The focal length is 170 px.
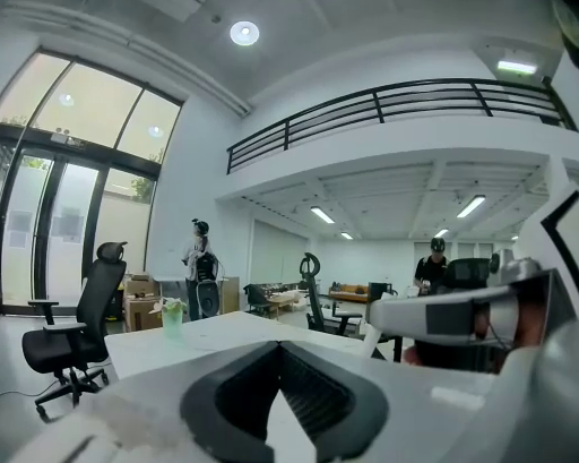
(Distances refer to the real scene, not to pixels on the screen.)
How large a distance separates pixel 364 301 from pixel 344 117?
5.36 metres

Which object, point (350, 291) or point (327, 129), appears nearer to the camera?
point (327, 129)

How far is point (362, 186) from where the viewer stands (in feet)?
9.77

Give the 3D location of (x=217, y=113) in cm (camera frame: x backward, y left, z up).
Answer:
(-343.9, 159.2, 279.5)

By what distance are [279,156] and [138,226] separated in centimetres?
262.8

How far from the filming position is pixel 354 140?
200.2 centimetres

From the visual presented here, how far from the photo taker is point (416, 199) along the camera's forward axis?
3.07 m

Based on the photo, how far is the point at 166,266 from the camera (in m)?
2.44

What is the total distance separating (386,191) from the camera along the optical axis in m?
3.01

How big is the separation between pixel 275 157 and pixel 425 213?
3.54 metres

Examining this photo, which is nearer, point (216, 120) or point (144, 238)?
point (144, 238)

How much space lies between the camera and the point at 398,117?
1.97 metres

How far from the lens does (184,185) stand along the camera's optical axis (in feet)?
9.31

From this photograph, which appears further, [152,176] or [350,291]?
[350,291]

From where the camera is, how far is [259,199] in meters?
4.02

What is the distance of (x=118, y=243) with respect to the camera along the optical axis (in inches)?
33.91

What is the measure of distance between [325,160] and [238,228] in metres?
2.43

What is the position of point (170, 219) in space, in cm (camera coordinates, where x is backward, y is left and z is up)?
(-258.4, 206.5, 26.7)

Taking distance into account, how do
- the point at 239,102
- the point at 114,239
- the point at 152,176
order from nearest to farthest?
the point at 114,239
the point at 152,176
the point at 239,102

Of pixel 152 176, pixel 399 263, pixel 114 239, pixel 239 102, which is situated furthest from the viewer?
pixel 399 263

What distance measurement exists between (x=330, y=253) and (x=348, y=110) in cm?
478.4

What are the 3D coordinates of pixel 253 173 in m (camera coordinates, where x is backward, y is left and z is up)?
(-2.832, 0.591, 0.994)

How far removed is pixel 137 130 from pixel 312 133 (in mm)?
3082
